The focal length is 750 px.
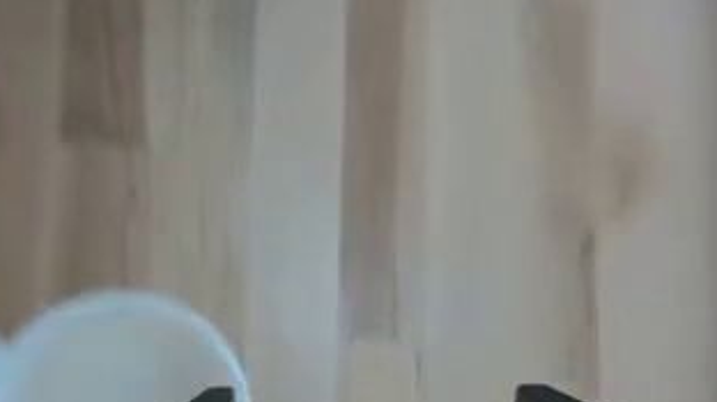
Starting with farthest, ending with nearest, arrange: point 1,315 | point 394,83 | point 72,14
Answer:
1. point 394,83
2. point 72,14
3. point 1,315

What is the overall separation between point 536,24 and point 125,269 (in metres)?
0.241

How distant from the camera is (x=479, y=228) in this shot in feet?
1.223

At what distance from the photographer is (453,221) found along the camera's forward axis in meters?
0.370

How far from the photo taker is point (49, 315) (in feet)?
0.768

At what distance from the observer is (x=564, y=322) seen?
0.374m

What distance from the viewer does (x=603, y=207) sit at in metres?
0.391

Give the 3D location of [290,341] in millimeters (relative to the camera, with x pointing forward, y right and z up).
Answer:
(340, -32, -65)

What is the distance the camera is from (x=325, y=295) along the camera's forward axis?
34.8 cm

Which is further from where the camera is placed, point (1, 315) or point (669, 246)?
point (669, 246)

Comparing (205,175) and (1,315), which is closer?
(1,315)

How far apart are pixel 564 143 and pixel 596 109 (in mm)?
27

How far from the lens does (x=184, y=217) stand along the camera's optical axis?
340 millimetres

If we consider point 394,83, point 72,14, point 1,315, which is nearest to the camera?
point 1,315

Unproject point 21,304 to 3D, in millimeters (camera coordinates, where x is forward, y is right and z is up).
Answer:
(315, -149, -45)

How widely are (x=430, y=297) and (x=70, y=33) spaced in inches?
8.24

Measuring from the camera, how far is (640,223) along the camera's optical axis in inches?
15.50

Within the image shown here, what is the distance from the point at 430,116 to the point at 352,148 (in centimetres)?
4.4

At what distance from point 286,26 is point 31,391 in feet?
0.704

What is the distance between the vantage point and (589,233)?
15.21 inches

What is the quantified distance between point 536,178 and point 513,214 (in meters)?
0.023

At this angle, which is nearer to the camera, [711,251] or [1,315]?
[1,315]

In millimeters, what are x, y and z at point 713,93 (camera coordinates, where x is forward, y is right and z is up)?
(418, 188, 56)
